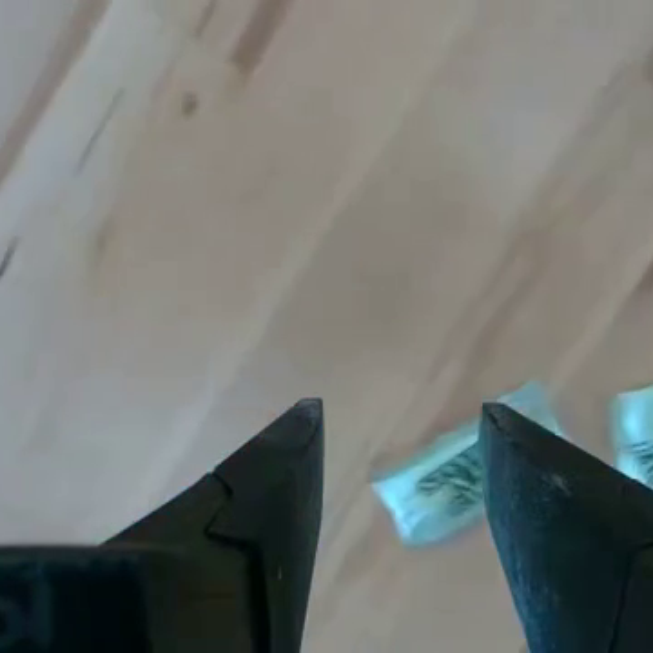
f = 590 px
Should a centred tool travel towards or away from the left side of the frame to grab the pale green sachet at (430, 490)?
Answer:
Away from
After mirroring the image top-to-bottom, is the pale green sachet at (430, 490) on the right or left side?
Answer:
Right
